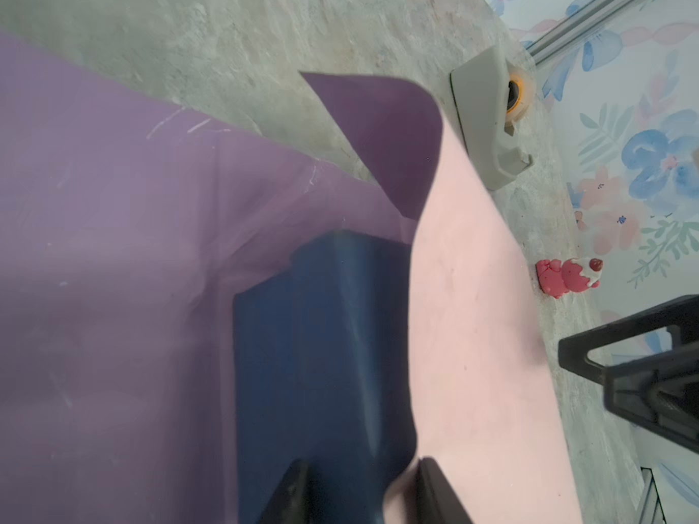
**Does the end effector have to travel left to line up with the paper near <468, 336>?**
No.

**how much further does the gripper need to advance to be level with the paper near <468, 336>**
38 millimeters along the approach axis.

